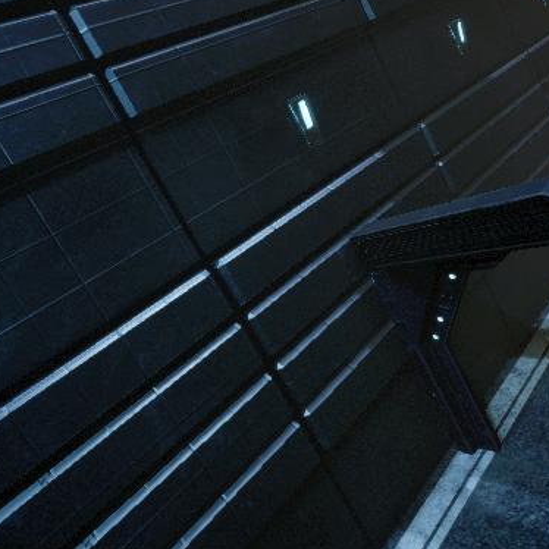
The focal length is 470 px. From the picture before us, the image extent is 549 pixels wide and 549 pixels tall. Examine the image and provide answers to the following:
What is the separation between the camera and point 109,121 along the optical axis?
20.6 ft

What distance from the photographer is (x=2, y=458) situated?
5.29 m

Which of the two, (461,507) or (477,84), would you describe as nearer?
(461,507)

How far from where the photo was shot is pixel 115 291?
6.35m

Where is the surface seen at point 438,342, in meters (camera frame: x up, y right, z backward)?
(-1.21, 2.97, -8.76)

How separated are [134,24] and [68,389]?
515 cm

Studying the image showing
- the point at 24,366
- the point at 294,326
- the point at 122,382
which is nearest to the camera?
the point at 24,366

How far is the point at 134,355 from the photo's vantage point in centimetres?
621

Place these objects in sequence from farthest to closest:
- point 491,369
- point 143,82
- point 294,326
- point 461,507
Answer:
1. point 491,369
2. point 461,507
3. point 294,326
4. point 143,82

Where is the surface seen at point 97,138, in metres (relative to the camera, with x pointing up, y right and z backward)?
(1.87, -2.43, -6.26)

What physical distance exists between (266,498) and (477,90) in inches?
408

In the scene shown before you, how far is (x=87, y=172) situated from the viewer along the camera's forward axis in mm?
6268

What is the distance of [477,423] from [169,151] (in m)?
7.50

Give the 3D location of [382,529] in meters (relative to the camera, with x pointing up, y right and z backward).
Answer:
(-4.47, 1.89, -8.64)

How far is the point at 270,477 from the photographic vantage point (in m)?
7.22

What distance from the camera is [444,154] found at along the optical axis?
1083cm

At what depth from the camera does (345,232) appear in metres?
8.85

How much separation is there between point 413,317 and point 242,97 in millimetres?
4883

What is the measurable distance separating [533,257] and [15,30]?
12444 mm

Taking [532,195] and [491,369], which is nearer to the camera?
[532,195]

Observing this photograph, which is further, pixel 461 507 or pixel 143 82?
pixel 461 507

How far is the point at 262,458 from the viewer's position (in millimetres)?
7219

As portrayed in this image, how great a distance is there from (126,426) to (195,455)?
109 centimetres
